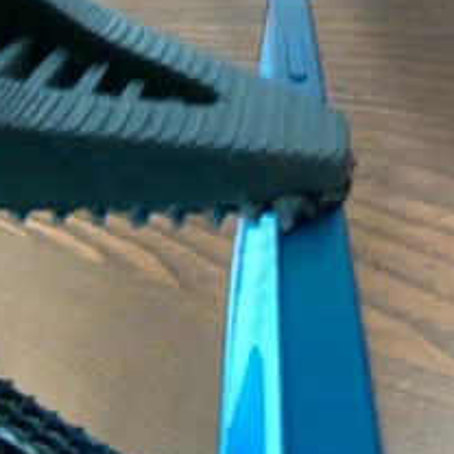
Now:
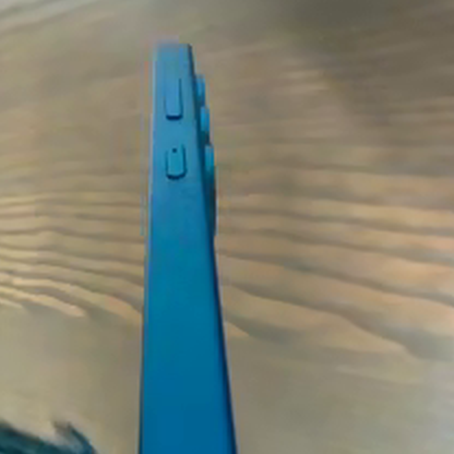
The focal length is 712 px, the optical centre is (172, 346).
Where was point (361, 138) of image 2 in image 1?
out of view
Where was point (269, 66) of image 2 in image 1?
[394, 50]
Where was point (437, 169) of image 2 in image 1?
out of view
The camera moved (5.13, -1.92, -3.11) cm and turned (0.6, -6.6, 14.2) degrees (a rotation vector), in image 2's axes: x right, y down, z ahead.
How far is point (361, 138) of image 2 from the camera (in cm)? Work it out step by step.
In image 1: out of view, so can't triangulate
Estimated depth ≈ 29.1 cm
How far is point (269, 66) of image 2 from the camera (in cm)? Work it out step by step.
In image 1: (394, 50)
Lens distortion: small
With the camera's turn undone = (394, 50) rotated by (-0.6, 6.6, -14.2) degrees = (403, -9)
Shift in x = 403 - 269 = 134 px
Pixels from centre = 403 - 172 = 231 px
Depth = (focal length × move right - pixels from centre × move ahead) / shift = (712 × 5.13 - 231 × (-3.11)) / 134 = (3652.56 - (-718.41)) / 134 = 4370.97 / 134 = 32.6 cm
